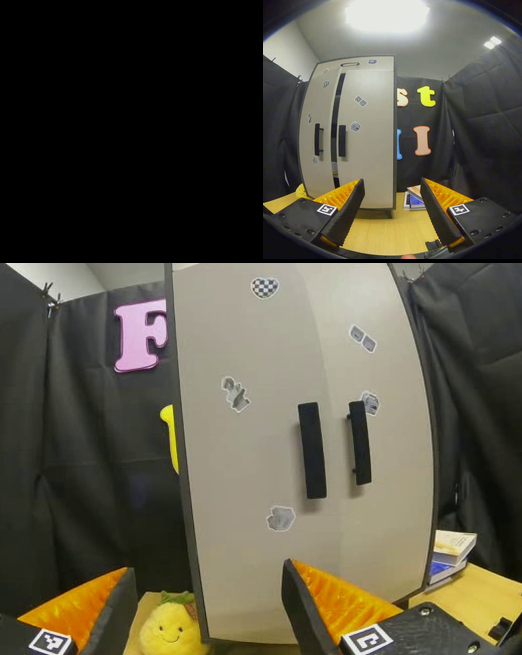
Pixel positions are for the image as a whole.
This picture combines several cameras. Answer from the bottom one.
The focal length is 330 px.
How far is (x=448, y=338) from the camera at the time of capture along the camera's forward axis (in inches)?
45.53

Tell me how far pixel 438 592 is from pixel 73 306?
182.6 centimetres

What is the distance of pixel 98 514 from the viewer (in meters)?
1.204

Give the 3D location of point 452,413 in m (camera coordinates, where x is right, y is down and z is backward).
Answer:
(0.835, -0.180, -1.192)

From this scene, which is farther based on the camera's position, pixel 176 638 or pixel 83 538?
pixel 83 538

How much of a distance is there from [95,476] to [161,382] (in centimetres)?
52.3

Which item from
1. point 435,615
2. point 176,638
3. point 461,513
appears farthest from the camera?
point 461,513

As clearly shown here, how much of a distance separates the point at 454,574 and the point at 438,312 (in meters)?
1.207

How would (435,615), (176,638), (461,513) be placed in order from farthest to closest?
(461,513), (176,638), (435,615)

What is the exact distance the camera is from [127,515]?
4.010 feet

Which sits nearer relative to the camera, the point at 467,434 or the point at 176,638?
the point at 176,638

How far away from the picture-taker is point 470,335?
110.7cm

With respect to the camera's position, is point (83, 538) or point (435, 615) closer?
point (435, 615)

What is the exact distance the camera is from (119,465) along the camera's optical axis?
3.964 feet

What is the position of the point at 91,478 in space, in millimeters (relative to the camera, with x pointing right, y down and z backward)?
(-686, 114, -1191)

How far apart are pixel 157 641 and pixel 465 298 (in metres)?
1.851

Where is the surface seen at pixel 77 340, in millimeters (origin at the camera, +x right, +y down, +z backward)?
(-799, -579, -1152)

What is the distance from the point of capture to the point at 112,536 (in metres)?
1.222

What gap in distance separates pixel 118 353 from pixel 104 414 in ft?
1.012

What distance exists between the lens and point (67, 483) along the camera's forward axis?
1172 millimetres

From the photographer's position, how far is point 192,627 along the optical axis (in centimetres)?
65.0

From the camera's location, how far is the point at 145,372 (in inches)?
47.34

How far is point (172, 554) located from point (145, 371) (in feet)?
2.872
